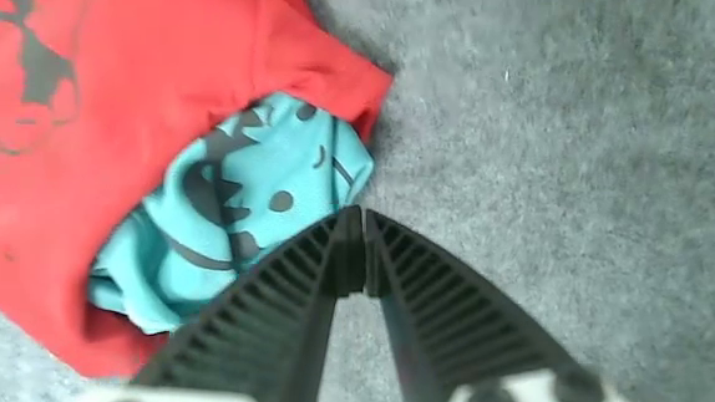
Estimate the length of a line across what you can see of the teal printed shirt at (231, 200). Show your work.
Real span ~ 12.5 cm
Edges: (92, 301), (343, 121)
Apparent span = sqrt((343 - 92)**2 + (301 - 121)**2) = 309 px
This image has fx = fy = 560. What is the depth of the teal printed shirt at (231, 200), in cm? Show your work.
Distance from the camera = focal length * real span / apparent span = 560 * 12.5 / 309 = 22.7 cm
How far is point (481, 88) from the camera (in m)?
0.265
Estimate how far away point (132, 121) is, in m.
0.230
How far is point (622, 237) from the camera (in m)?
0.262
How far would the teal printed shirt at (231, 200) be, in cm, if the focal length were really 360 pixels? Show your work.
Distance from the camera = focal length * real span / apparent span = 360 * 12.5 / 309 = 14.6 cm
